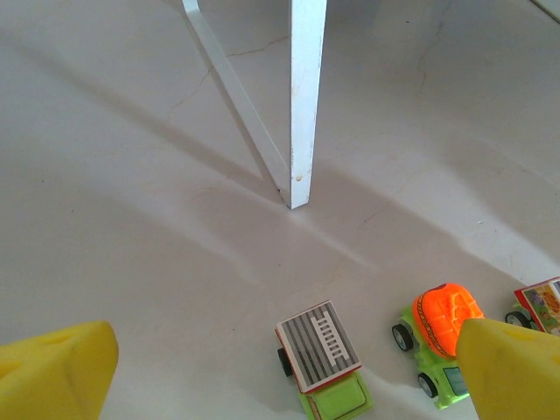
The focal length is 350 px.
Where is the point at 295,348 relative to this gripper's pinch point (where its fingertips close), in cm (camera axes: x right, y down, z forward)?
(0.4, 2.1, 4.5)

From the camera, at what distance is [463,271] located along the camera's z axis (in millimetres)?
191

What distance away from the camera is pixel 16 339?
0.173 meters

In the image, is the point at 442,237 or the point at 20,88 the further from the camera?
the point at 20,88

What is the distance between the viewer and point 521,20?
288 millimetres

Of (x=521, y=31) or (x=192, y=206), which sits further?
(x=521, y=31)

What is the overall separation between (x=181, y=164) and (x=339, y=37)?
16.6 cm

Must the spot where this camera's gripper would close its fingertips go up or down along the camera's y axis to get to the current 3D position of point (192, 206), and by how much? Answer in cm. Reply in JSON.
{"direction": "up", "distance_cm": 3.6}

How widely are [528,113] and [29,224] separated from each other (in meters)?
0.338

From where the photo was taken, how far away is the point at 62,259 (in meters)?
0.192

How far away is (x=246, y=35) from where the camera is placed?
0.907 ft

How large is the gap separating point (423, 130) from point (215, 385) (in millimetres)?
202

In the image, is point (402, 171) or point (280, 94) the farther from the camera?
point (280, 94)

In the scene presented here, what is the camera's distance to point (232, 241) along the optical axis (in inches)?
7.80

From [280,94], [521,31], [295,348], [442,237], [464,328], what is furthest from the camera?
[521,31]

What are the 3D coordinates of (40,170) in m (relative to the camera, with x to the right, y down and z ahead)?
(-0.154, -0.025, 0.218)

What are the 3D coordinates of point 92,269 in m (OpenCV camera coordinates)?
(-0.105, 0.034, 0.190)

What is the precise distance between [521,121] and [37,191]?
32.7cm

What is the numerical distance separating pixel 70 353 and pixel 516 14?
1.262 ft

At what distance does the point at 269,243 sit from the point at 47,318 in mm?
123

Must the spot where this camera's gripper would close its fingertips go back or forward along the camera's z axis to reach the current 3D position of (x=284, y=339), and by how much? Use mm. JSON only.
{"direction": "forward", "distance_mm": 47}

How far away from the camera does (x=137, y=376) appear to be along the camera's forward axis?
0.546 ft

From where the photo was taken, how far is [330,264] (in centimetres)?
19.2

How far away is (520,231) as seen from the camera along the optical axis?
20.2 centimetres

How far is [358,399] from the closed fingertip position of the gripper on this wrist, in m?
0.068

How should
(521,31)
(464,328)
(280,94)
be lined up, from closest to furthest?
(464,328) → (280,94) → (521,31)

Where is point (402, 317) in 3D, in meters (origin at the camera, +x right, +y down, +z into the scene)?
(0.061, 0.053, 0.169)
